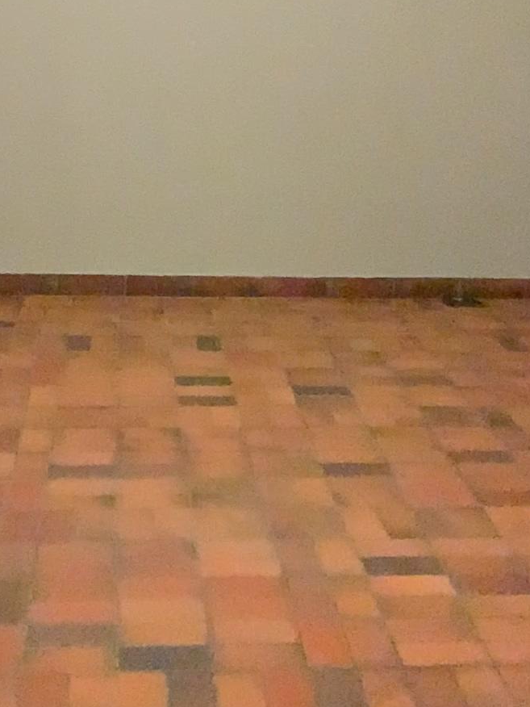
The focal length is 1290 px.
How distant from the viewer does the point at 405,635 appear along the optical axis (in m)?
2.92

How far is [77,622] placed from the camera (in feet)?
9.56

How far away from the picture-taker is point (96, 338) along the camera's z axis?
16.2 feet

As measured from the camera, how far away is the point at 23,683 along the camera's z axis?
2.67 meters

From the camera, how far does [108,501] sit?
11.6ft

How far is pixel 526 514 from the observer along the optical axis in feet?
11.7

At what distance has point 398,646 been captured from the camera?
287 cm

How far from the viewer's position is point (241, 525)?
3.43 m
